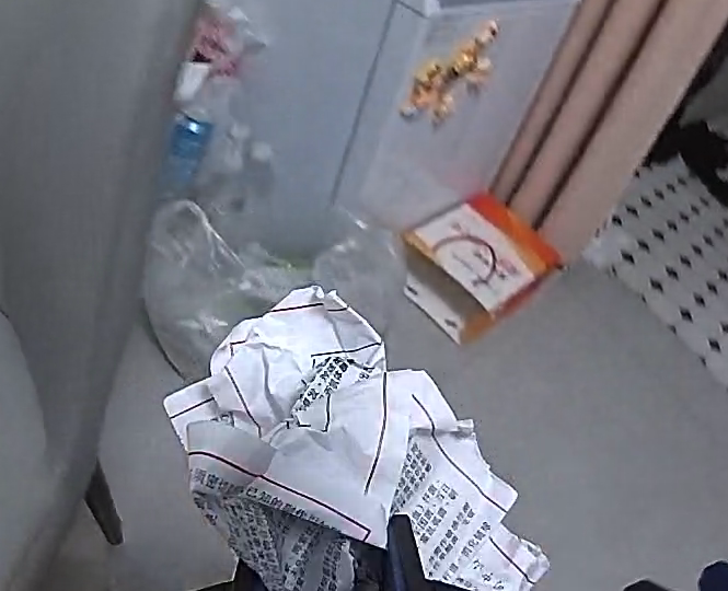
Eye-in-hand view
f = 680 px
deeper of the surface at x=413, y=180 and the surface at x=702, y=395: The surface at x=702, y=395
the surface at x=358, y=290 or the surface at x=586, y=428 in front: The surface at x=358, y=290
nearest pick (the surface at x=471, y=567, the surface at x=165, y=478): The surface at x=471, y=567
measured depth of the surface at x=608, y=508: 105 centimetres
